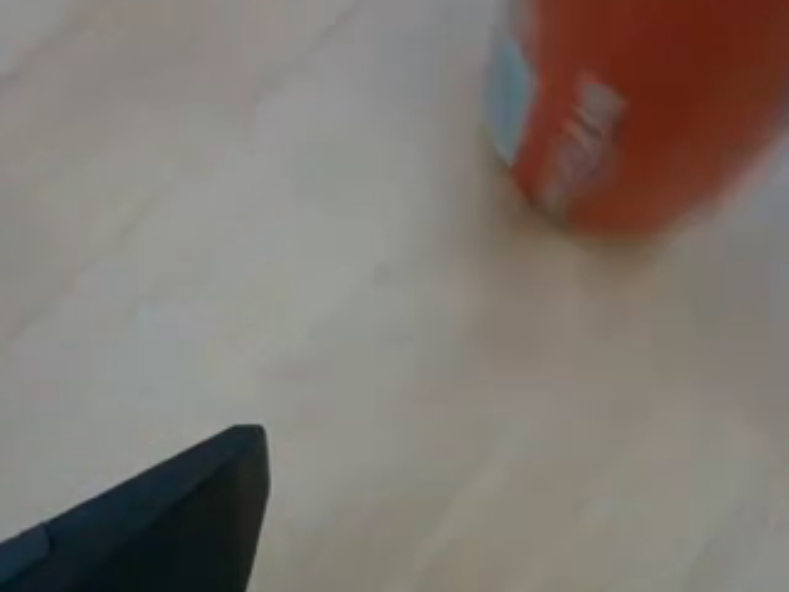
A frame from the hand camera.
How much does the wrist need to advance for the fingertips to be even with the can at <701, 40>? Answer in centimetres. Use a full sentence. Measured along the approach axis, the fingertips are short of the can at <701, 40> by 1.9 centimetres.
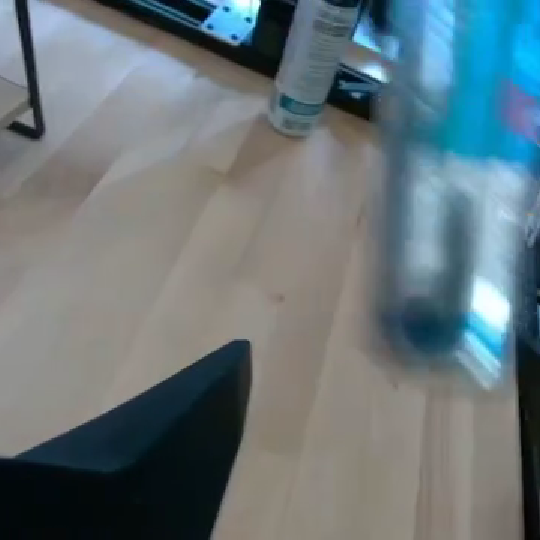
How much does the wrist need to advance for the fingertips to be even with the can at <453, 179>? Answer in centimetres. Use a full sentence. Measured along the approach axis, the fingertips are short of the can at <453, 179> by 4.8 centimetres.
